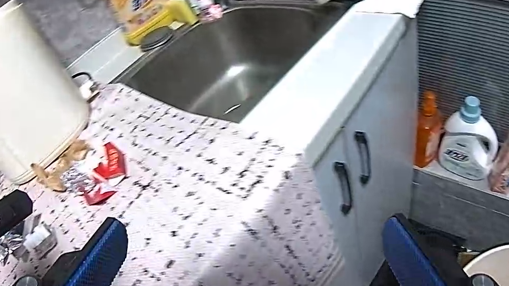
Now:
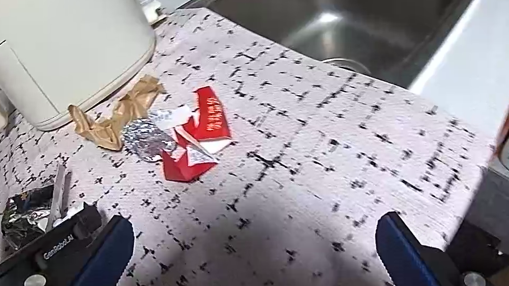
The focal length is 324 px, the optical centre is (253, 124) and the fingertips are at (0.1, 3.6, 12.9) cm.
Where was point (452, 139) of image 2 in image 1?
[263, 154]
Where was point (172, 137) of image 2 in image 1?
[89, 177]
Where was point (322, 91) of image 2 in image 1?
[182, 135]
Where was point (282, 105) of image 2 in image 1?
[156, 148]
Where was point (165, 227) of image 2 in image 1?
[86, 233]
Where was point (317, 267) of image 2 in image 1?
[160, 247]
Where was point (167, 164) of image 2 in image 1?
[89, 195]
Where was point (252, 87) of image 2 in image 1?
[141, 138]
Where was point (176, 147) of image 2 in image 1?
[93, 184]
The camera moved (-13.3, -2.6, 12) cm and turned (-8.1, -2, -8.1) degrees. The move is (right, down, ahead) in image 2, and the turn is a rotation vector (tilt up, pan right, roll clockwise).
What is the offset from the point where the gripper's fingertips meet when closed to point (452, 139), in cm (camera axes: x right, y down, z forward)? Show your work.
In image 1: (263, 154)
Lens distortion: too large to triangulate
Estimated depth: about 21.5 cm
Right of the camera: about 15.3 cm
Down from the camera: about 1.1 cm
Offset = (right, down, depth) - fingertips = (15.3, 1.1, 21.5) - (0.1, 3.6, 12.9) = (15.2, -2.5, 8.6) cm
Between the fingers? no
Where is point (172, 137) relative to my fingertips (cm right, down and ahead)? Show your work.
In image 1: (89, 177)
Lens distortion: too large to triangulate
Estimated depth: about 26.2 cm
Right of the camera: about -6.7 cm
Down from the camera: about 1.0 cm
Offset = (right, down, depth) - fingertips = (-6.7, 1.0, 26.2) - (0.1, 3.6, 12.9) = (-6.8, -2.6, 13.3) cm
Between the fingers? no
